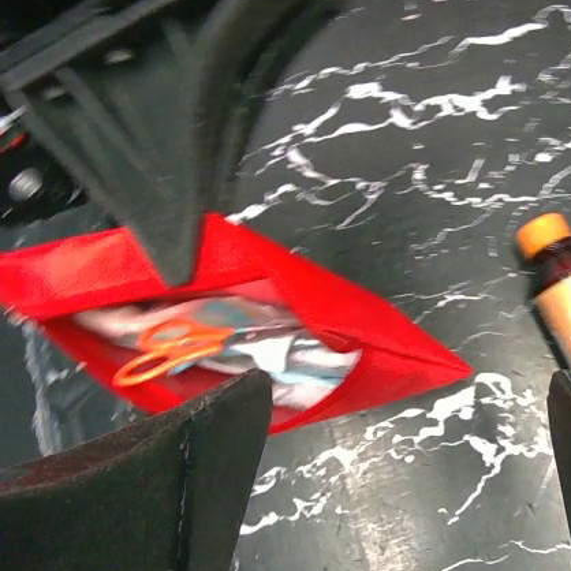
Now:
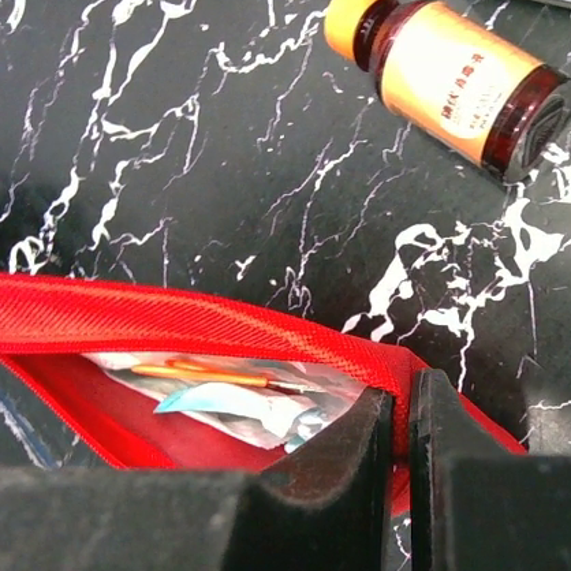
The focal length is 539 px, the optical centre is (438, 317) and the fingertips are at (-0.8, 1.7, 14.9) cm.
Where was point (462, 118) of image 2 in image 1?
out of view
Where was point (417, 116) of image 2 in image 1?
[554, 323]
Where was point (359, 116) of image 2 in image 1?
[497, 280]
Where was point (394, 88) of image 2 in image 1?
[554, 298]
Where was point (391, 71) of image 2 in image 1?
[559, 290]
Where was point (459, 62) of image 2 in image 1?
out of view
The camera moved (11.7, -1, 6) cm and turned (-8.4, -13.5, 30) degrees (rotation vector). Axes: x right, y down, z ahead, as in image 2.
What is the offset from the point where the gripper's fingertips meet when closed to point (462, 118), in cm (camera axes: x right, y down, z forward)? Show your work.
Match in image 1: out of view, so can't triangulate
Depth: about 19.0 cm
Right of the camera = (x - centre x) * depth / focal length = (462 - 438) * 19.0 / 539 = 0.8 cm
Down from the camera = (y - centre y) * depth / focal length = (118 - 317) * 19.0 / 539 = -7.0 cm
Offset = (right, down, depth) - fingertips = (0.8, -7.0, 19.0) - (-0.8, 1.7, 14.9) = (1.6, -8.7, 4.1) cm
Between the fingers? no
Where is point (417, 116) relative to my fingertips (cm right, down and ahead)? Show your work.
Match in image 1: (554, 323)
Lens distortion: small
Without the rotation = (554, 323) rotated by (8.4, 13.5, -30) degrees = (658, 144)
Shift in x = 658 - 417 = 241 px
Pixels from centre = 658 - 438 = 220 px
Depth = (focal length * move right - pixels from centre * move ahead) / shift = (539 * 11.7 - 220 * 6) / 241 = (6306.3 - 1320) / 241 = 4986.3 / 241 = 20.7 cm
Right of the camera = (x - centre x) * depth / focal length = (417 - 438) * 20.7 / 539 = -0.8 cm
Down from the camera = (y - centre y) * depth / focal length = (116 - 317) * 20.7 / 539 = -7.7 cm
Offset = (right, down, depth) - fingertips = (-0.8, -7.7, 20.7) - (-0.8, 1.7, 14.9) = (0.0, -9.4, 5.8) cm
Between the fingers? no
